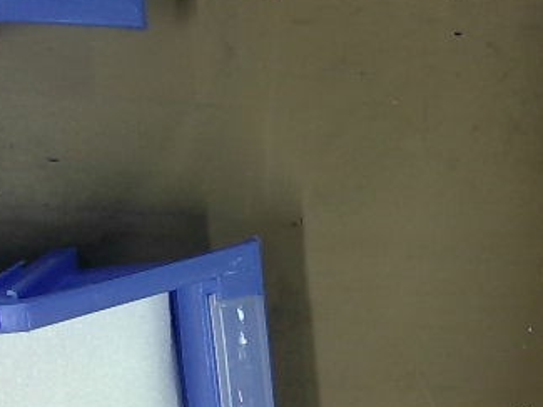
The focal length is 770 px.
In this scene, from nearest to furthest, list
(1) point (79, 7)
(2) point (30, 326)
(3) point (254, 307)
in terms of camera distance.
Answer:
(2) point (30, 326) → (1) point (79, 7) → (3) point (254, 307)

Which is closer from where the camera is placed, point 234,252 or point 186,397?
point 234,252

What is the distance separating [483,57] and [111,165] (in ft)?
0.727

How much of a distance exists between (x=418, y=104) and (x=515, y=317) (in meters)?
0.140

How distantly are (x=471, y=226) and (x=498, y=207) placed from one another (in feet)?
0.063

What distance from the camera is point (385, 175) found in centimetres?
44.4

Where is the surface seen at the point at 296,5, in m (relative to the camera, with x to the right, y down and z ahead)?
(0.014, -0.112, 0.432)

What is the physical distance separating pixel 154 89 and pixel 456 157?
0.178 metres

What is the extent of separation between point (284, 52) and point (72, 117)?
12.4 cm

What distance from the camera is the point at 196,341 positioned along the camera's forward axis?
16.02 inches

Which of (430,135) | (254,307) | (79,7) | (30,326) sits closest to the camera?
(30,326)

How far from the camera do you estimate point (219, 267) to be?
380 mm

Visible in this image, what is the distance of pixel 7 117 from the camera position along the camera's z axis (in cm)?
43.4

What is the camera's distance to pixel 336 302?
452 millimetres

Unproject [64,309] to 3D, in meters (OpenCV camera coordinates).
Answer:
(-0.084, 0.043, 0.319)

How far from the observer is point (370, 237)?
0.448 m

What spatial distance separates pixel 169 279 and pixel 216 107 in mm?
119

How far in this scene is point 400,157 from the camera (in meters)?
0.443

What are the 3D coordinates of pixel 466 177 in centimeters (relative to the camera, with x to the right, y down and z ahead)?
(11.4, -1.5, 44.6)

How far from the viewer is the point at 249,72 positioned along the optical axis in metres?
0.435

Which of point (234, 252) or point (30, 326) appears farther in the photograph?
point (234, 252)

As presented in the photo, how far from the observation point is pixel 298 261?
1.472ft

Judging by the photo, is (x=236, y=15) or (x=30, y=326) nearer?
(x=30, y=326)
